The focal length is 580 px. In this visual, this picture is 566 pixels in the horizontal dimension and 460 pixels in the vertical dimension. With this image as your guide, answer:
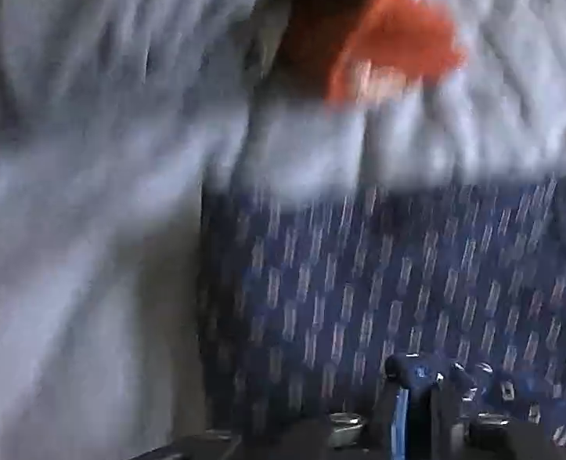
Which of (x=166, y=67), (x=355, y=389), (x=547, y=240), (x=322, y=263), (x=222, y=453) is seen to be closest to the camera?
(x=222, y=453)

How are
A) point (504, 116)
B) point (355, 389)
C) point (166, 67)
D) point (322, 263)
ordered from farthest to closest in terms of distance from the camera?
1. point (504, 116)
2. point (166, 67)
3. point (322, 263)
4. point (355, 389)

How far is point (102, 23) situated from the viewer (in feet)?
0.779

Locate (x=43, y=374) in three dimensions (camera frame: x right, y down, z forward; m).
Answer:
(-0.084, 0.047, 0.185)

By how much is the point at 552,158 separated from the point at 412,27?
0.123 meters

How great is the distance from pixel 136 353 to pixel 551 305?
154 millimetres

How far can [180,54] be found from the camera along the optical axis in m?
0.278

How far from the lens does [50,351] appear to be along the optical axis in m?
0.191

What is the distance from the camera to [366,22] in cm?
28.5

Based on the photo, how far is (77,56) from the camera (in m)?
0.242

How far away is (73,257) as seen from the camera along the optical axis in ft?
0.734

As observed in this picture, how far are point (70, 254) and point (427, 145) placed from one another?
0.611 feet

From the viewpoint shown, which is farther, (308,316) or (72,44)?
(72,44)

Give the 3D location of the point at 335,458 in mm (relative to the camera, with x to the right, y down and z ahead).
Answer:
(8, 40, 97)

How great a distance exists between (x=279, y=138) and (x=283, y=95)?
0.042 metres

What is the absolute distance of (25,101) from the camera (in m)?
0.250

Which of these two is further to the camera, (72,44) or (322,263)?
(72,44)

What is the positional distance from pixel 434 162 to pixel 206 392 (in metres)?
0.171

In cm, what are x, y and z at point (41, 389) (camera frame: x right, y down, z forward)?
(-8.3, 5.1, 18.0)

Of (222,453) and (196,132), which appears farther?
(196,132)

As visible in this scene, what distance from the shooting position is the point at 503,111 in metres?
0.340

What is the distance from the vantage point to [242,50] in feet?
1.016

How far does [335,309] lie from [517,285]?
7.7 centimetres
